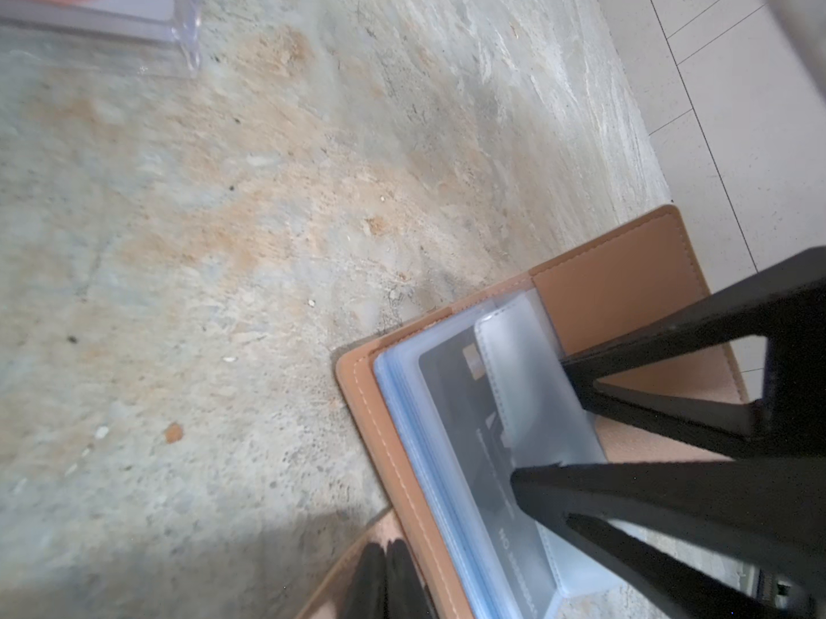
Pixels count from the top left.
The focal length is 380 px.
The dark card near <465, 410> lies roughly 5 cm from the fingertips.
